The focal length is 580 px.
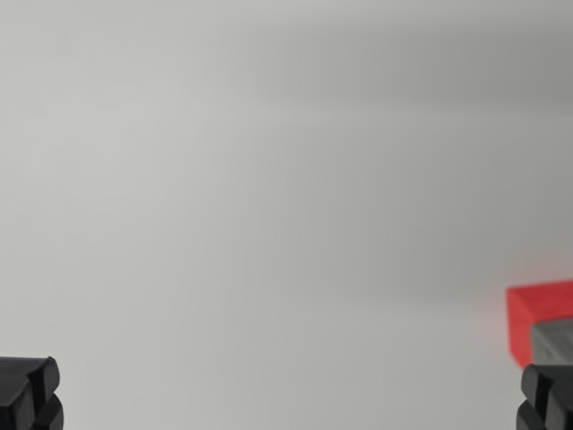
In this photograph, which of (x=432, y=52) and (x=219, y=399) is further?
(x=219, y=399)

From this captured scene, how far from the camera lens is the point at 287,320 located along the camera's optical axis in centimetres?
43.9

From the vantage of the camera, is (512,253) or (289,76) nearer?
(289,76)

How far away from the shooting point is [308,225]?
1.375 feet

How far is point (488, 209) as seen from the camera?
41.1cm

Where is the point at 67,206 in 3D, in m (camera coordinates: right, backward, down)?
(-0.157, -0.422, -0.006)

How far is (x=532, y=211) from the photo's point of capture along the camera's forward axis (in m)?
0.411

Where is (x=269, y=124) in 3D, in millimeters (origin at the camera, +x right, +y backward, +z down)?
(-11, -402, -63)

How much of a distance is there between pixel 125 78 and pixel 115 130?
3.6cm

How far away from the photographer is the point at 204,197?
417 mm

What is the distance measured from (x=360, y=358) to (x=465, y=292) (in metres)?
0.094

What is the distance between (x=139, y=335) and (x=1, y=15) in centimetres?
24.1

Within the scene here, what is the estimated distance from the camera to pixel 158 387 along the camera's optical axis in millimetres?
456

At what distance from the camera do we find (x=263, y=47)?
39.0 centimetres

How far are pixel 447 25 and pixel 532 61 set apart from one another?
6.2 centimetres

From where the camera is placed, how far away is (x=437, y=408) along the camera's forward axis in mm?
453

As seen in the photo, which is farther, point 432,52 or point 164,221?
point 164,221
